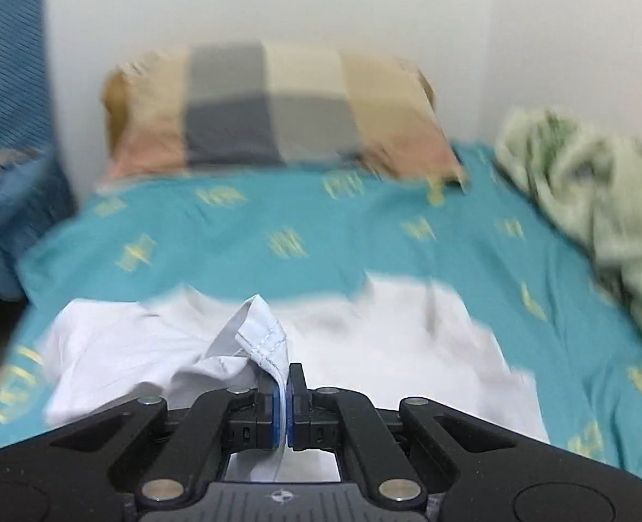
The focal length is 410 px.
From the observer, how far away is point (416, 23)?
0.987 m

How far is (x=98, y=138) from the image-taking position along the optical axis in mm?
929

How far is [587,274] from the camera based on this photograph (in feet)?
1.599

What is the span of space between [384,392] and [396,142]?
1.880 feet

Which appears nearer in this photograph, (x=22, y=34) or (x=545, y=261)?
(x=545, y=261)

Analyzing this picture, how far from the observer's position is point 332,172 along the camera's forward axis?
66.4 cm

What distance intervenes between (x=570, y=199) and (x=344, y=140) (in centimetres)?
42.1

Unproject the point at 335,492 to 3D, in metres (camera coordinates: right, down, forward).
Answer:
(0.003, 0.039, 0.060)

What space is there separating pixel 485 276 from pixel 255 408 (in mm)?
420

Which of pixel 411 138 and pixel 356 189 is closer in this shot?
pixel 356 189

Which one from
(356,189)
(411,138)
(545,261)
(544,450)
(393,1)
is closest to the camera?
(544,450)

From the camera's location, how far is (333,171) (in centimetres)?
66.4

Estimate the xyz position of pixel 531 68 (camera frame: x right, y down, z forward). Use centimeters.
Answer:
(62.8, -56.3, 97.1)

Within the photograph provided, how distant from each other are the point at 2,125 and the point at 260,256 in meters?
0.874

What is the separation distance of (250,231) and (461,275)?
25.9 centimetres

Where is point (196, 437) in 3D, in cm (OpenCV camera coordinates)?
(-2.5, 3.6, 7.3)

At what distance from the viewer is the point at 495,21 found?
102.6 centimetres

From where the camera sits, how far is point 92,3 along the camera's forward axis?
2.441 ft

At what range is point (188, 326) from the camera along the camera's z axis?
326 millimetres

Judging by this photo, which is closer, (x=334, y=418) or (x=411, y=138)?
(x=334, y=418)

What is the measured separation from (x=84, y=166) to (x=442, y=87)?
3.475ft

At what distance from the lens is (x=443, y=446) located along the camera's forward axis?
0.239 feet

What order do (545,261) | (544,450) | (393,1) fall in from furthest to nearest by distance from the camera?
(393,1), (545,261), (544,450)
